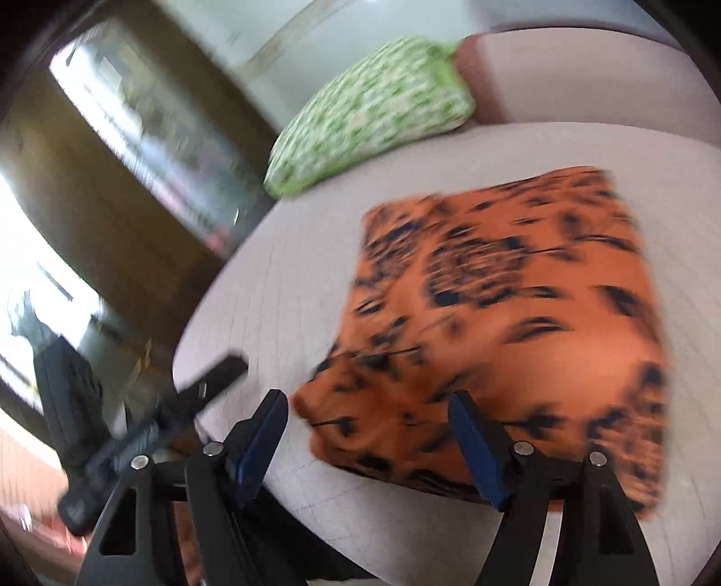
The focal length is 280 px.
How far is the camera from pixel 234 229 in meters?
1.055

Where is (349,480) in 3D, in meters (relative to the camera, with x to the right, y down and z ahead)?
(-0.010, 0.123, 0.181)

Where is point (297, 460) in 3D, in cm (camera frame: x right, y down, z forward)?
(-5.8, 12.7, 21.5)

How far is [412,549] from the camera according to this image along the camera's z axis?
0.417 ft

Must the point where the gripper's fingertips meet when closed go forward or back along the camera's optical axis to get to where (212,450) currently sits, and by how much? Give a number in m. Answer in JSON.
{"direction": "back", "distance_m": 0.061}

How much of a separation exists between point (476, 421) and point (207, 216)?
1.202 meters

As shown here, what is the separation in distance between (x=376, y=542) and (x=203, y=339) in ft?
1.557

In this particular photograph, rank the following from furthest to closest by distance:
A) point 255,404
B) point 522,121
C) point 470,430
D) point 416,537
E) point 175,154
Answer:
1. point 175,154
2. point 522,121
3. point 255,404
4. point 416,537
5. point 470,430

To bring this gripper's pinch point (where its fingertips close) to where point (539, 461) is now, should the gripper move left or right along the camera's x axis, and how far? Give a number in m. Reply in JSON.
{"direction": "right", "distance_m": 0.052}

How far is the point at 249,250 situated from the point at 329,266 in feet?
1.138

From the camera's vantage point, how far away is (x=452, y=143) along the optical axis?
16.83 inches

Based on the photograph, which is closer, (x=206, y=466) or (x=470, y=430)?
(x=206, y=466)

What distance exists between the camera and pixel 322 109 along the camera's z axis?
45.0 centimetres

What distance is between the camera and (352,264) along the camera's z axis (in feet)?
1.119

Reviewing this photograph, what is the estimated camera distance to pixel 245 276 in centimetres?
52.4

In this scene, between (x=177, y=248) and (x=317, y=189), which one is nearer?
(x=317, y=189)

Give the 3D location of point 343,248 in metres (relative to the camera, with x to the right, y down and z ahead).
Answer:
(-0.028, -0.093, 0.377)

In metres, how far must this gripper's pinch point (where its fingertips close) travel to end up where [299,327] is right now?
0.208

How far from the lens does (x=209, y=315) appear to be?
526 mm

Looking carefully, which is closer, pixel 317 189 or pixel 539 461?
pixel 539 461

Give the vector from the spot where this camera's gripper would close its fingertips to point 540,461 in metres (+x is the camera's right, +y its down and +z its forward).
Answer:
(0.053, 0.008, -0.067)

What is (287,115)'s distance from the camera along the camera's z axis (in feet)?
3.423

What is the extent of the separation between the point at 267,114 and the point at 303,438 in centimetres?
135.3

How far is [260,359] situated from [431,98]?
0.502m

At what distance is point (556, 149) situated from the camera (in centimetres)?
28.2

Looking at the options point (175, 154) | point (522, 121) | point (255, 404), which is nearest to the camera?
point (255, 404)

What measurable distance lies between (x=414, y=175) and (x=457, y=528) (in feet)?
1.508
